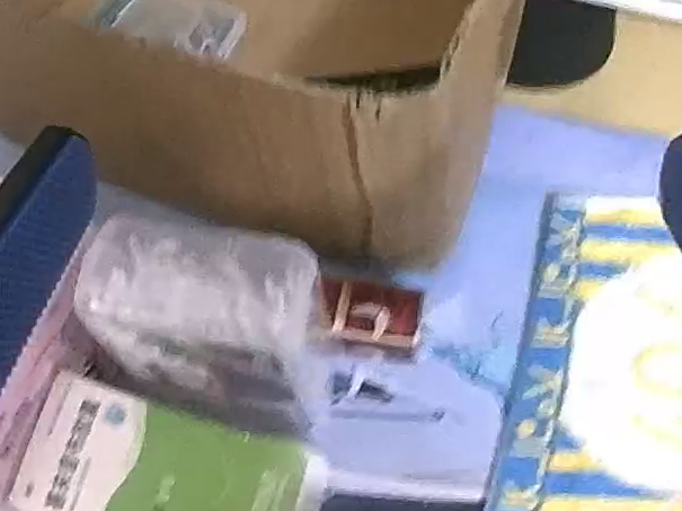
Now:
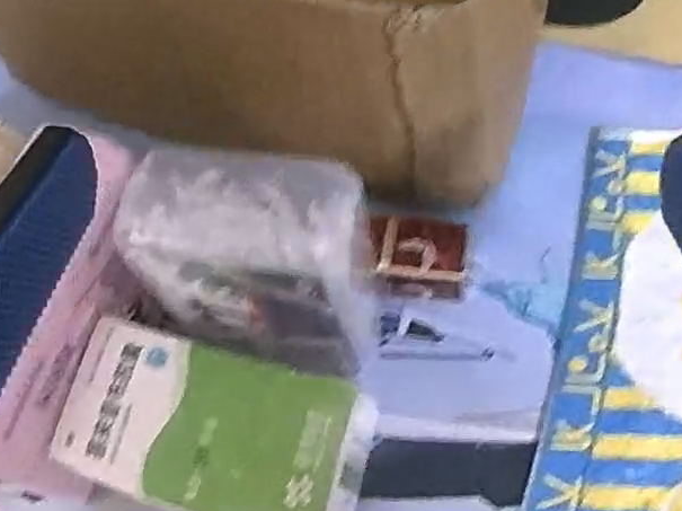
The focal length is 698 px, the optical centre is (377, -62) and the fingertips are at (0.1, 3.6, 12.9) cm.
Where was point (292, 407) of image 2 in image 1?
[247, 469]
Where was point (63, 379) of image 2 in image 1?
[22, 431]
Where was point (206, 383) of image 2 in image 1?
[163, 441]
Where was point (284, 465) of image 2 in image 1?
out of view
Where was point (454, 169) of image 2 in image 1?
[410, 235]
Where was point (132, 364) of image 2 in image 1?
[90, 420]
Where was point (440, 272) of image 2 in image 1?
[392, 337]
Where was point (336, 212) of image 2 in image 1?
[292, 287]
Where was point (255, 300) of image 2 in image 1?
[212, 368]
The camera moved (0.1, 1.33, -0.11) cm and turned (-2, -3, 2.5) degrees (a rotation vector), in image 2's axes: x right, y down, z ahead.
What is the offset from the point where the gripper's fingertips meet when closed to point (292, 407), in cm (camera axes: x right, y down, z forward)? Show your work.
Same point in image 1: (247, 469)
Lens distortion: too large to triangulate
Depth by eye ≈ 13.9 cm
Right of the camera ≈ -2.0 cm
Down from the camera ≈ 11.3 cm
Offset = (right, down, depth) − fingertips = (-2.0, 11.3, 13.9) − (0.1, 3.6, 12.9) = (-2.1, 7.7, 1.0) cm
Between the fingers? no
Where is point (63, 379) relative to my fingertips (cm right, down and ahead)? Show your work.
Same point in image 1: (22, 431)
Lens distortion: too large to triangulate
Depth by eye ≈ 14.2 cm
Right of the camera ≈ -8.2 cm
Down from the camera ≈ 11.5 cm
Offset = (right, down, depth) − fingertips = (-8.2, 11.5, 14.2) − (0.1, 3.6, 12.9) = (-8.3, 7.9, 1.3) cm
Between the fingers? no
